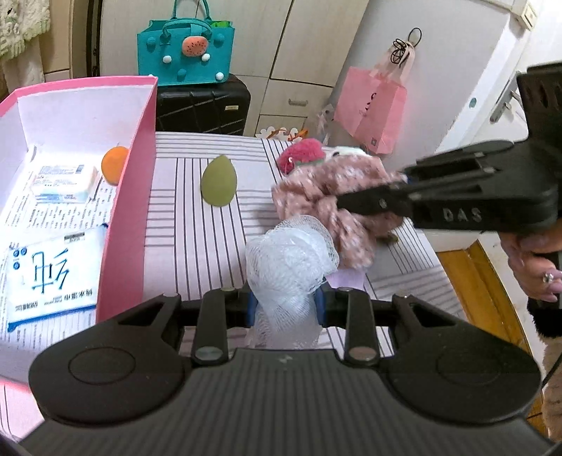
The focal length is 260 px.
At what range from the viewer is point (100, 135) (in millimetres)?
244

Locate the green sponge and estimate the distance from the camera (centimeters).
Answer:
[219,181], 25.8 centimeters

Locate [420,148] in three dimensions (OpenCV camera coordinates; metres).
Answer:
(0.443, -0.221, 0.748)

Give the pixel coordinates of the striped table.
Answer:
[197,246]

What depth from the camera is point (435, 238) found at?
1.172 meters

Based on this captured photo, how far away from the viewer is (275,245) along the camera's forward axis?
0.389ft

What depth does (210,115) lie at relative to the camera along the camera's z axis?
791mm

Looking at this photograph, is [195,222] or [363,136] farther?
[363,136]

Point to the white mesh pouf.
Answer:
(292, 260)

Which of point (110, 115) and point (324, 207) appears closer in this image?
point (324, 207)

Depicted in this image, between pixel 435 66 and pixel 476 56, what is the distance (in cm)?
16.2

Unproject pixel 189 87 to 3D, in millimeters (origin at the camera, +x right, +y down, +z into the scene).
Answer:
(-295, -402, 711)

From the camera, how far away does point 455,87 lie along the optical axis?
589mm

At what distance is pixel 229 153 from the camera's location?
341mm

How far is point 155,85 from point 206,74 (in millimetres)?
597

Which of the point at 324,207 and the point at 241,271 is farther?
the point at 241,271

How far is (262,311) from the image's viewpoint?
108 mm

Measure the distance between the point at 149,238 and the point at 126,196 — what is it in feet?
0.311

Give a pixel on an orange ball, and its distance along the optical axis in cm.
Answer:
(114, 165), 23.1 cm

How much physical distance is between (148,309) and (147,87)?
24.0cm

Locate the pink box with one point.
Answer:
[135,196]

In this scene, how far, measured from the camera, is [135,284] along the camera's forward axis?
0.520ft
